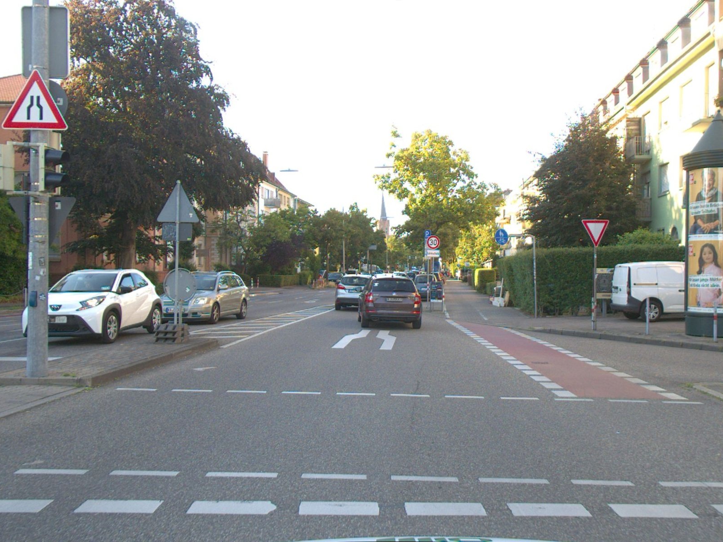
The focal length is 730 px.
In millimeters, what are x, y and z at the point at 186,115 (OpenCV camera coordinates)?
(-9582, -8125, 40478)

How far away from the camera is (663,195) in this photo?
34.2 metres

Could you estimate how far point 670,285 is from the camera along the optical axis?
22533 mm

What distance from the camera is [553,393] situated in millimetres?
9790

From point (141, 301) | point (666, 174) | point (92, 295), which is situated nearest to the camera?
point (92, 295)

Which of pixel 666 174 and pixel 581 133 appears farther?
pixel 581 133

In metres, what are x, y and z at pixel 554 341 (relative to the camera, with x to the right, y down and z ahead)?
(4.78, 1.68, 17.90)

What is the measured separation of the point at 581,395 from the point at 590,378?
5.77 feet

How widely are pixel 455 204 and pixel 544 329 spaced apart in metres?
22.8

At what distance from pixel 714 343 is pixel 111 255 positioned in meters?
38.2

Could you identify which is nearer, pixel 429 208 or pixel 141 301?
pixel 141 301

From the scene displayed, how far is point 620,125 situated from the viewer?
140 ft

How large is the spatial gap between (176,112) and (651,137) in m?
25.0

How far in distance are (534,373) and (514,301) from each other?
23.1 metres

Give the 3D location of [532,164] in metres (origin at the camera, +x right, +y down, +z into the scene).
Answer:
(9.25, -5.52, 39.13)

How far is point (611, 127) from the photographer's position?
37.6 meters

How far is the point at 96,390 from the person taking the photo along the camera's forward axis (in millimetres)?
9446

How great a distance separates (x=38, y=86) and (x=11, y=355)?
6.26m

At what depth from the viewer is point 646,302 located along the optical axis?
18.6 m

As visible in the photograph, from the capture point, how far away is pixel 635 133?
38476 millimetres

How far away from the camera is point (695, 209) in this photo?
18.0 m

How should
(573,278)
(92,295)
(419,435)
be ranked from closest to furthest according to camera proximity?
(419,435) → (92,295) → (573,278)

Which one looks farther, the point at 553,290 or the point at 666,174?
the point at 666,174
